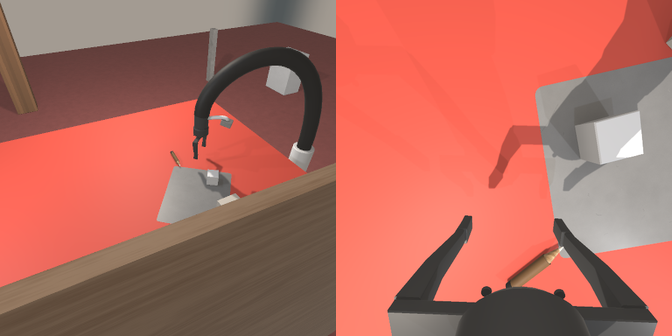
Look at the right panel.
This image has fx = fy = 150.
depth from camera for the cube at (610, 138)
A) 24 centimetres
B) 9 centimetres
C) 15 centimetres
C)
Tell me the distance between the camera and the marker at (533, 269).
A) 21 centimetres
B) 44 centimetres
A)
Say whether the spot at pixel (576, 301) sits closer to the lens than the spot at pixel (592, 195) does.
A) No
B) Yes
A)
